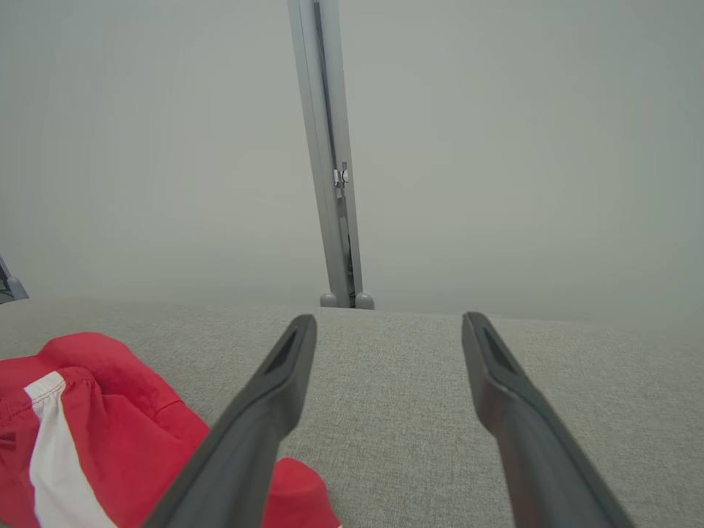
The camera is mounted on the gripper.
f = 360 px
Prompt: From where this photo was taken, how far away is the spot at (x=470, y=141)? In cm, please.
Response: 58.6cm

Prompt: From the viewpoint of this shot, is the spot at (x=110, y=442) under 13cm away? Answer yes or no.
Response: no

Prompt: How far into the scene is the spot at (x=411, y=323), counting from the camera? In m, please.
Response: 0.422m

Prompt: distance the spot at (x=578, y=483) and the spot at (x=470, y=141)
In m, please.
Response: 0.602m

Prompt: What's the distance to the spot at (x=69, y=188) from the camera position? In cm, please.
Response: 87.5cm

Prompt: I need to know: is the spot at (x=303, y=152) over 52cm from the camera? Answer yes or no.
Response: yes

